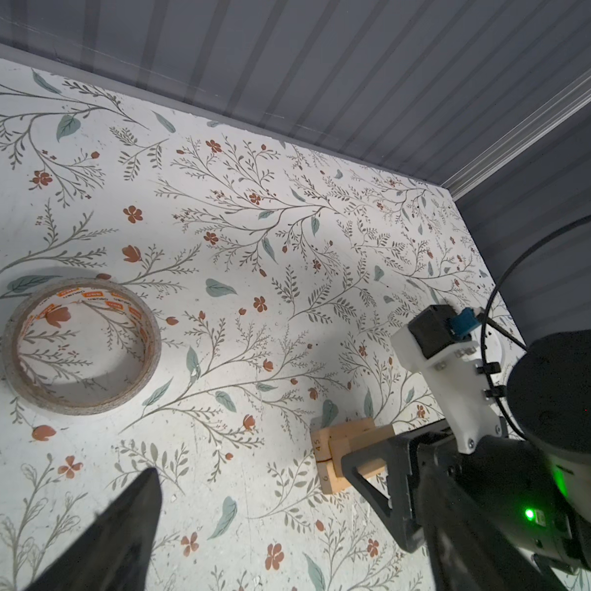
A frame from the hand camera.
you're the gripper. is the tape roll less than 10 cm from your fingertips? -> no
